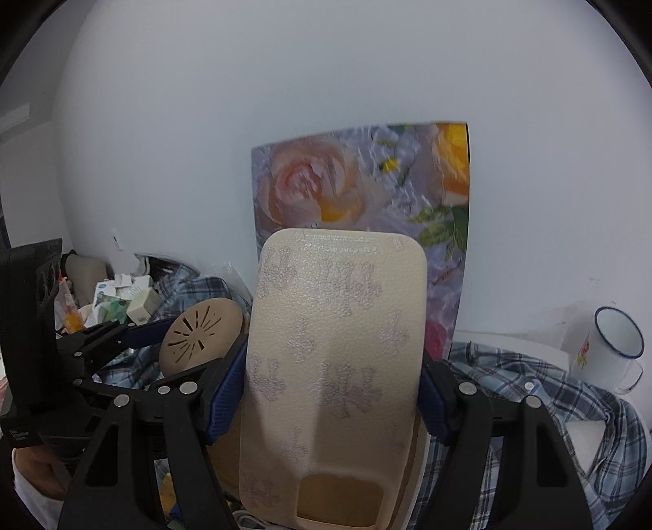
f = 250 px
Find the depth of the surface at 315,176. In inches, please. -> 11.5 in
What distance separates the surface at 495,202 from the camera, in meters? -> 0.240 m
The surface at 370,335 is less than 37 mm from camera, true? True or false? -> False
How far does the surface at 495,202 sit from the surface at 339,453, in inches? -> 11.7 in
